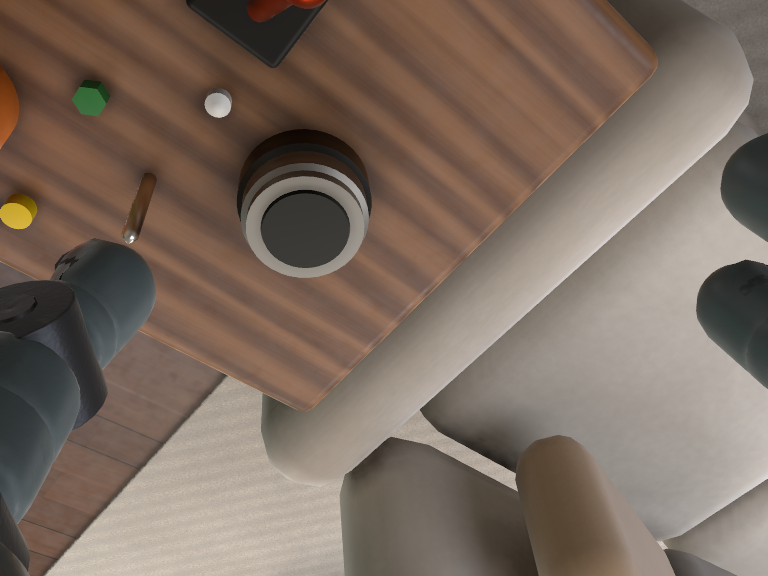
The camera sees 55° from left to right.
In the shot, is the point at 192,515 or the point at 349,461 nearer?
the point at 349,461

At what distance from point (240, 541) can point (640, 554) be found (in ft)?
5.236

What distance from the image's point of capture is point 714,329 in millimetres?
126

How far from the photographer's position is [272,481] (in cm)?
223.3

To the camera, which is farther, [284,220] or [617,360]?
[617,360]

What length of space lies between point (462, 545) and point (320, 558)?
4.703 ft

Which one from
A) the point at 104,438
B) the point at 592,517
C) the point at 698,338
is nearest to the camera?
the point at 592,517

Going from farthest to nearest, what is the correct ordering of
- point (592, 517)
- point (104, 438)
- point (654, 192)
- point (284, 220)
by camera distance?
point (104, 438) > point (592, 517) > point (654, 192) > point (284, 220)

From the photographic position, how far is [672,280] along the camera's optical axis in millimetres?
1205

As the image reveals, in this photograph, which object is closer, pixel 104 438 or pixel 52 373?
pixel 52 373

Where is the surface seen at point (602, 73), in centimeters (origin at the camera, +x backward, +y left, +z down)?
(-77.3, -23.0, -22.5)

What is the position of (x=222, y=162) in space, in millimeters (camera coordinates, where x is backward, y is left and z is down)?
(-788, 173, -134)

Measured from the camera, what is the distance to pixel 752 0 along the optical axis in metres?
1.519

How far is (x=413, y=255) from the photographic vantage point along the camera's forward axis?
34.77 inches

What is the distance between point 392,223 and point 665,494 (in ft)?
3.386

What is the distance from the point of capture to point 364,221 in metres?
0.766

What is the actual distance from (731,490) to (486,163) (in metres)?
1.117

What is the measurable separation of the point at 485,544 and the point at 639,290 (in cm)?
49.3

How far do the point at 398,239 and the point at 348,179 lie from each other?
149 millimetres

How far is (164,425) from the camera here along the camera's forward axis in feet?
6.810

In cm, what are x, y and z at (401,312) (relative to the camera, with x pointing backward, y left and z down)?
(-93.3, -2.2, 3.1)

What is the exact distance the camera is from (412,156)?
0.807 metres

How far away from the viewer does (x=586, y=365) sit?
1.298 meters
